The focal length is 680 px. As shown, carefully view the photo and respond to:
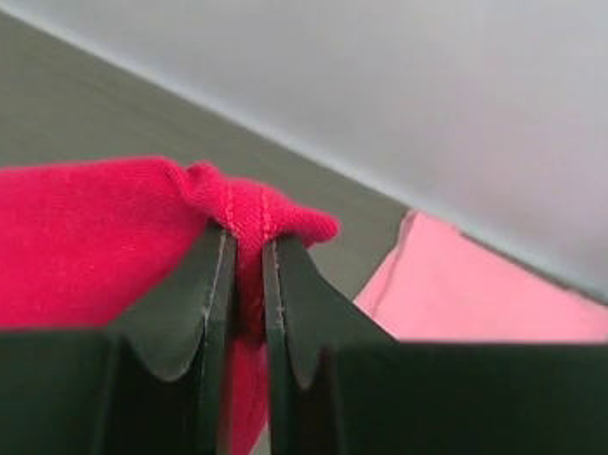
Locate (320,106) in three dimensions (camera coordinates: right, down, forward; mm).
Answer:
(18, -141, 785)

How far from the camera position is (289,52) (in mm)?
746

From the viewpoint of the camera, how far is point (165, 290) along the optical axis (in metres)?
0.100

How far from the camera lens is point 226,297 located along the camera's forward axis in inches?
3.93

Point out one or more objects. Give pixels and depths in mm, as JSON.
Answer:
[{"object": "pink t-shirt", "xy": [469, 292], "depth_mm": 740}]

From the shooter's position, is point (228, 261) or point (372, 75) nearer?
point (228, 261)

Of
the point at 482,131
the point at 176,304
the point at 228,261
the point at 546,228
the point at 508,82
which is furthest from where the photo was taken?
the point at 546,228

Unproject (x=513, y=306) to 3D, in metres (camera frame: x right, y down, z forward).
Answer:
(0.219, 0.081, 0.742)

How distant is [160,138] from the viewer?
0.808 meters

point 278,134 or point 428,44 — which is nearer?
point 428,44

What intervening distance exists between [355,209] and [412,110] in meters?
0.141

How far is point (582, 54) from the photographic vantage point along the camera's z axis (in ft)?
2.000

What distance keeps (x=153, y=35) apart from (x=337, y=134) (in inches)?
10.17

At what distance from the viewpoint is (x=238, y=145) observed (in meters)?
0.828

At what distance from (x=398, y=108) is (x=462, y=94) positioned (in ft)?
0.248

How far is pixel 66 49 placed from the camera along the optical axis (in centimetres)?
86.0

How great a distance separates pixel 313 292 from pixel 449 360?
6.6 centimetres

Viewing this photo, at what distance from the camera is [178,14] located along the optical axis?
30.37 inches
